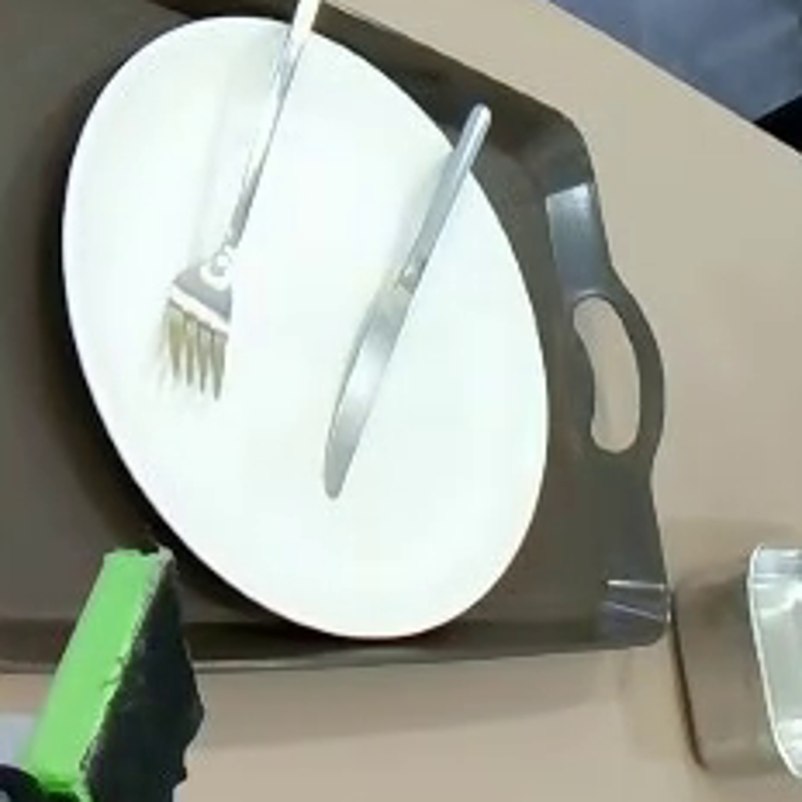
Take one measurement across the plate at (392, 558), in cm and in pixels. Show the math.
Real size ≈ 25.2 cm
Edges: (160, 40), (449, 618)
Size in the image = √((449 − 160)² + (618 − 40)²) = 646 px
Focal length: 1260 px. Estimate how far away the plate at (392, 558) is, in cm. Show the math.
Distance from the camera = focal length × real size / size in the image = 1260 × 25.2 / 646 = 49.2 cm
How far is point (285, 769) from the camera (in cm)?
41.8
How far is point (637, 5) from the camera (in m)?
2.88
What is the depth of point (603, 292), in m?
0.67
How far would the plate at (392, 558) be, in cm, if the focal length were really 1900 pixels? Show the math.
Distance from the camera = focal length × real size / size in the image = 1900 × 25.2 / 646 = 74.1 cm
